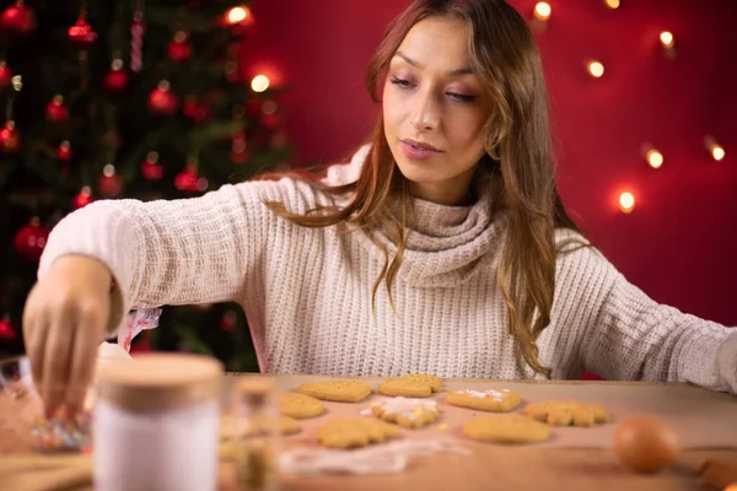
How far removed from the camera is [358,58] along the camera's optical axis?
276cm

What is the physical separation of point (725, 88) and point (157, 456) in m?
2.29

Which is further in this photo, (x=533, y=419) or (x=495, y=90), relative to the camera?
(x=495, y=90)

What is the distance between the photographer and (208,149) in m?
2.33

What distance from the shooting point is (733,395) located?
1.19 metres

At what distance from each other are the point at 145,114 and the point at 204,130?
166 mm

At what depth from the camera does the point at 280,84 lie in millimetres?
2855

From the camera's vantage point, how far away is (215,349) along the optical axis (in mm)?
2525

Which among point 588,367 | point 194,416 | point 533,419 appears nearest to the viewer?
point 194,416

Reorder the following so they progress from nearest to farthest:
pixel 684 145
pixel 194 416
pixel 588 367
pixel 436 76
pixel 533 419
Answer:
1. pixel 194 416
2. pixel 533 419
3. pixel 436 76
4. pixel 588 367
5. pixel 684 145

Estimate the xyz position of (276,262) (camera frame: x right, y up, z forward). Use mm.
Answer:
(-171, -31, 1477)

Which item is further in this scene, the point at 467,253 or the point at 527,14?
the point at 527,14

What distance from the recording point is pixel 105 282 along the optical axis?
91cm

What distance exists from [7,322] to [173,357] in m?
1.64

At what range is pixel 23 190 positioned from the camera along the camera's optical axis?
210 cm

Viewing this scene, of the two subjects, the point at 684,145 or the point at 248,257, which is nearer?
the point at 248,257

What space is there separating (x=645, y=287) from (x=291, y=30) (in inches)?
59.5

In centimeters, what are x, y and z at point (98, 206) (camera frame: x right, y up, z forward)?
(-37, 5, 110)

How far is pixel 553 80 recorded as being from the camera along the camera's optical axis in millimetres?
2527

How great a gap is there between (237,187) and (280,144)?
1.32 m

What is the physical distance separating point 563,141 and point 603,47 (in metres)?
0.32

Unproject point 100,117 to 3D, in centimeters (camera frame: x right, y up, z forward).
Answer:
(-72, 35, 213)

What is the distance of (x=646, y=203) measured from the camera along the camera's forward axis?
2531mm
